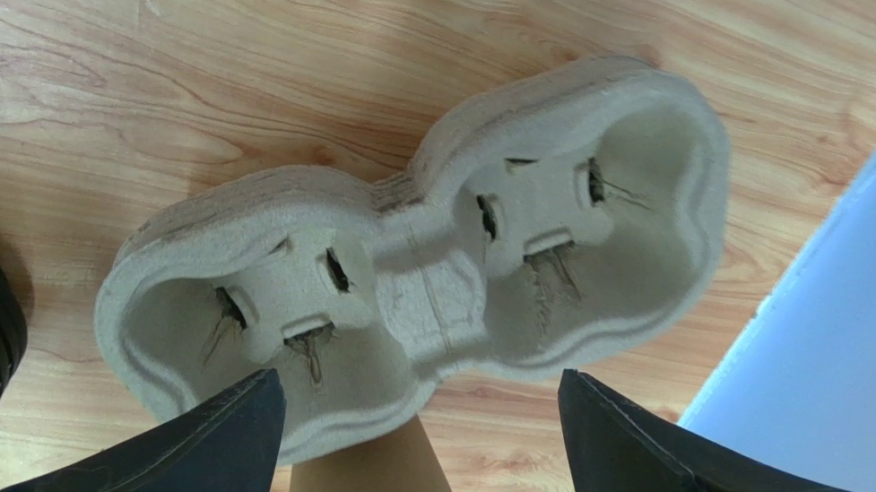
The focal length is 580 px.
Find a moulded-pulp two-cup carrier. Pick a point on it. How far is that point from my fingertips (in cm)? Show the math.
Where the fingertips would meet: at (420, 379), depth ≈ 14.9 cm
Moulded-pulp two-cup carrier: at (421, 275), depth ≈ 19.0 cm
Forward = object depth − fingertip depth = 19.0 − 14.9 = 4.1 cm
Right of the fingertips ≈ 0.0 cm
Down from the fingertips ≈ -2.9 cm
Total distance = √(forward² + right² + down²) = √(4.1² + 0.0² + (-2.9)²) = 5.0 cm
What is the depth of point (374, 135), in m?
0.23
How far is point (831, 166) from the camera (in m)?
0.28
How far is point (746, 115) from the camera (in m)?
0.26
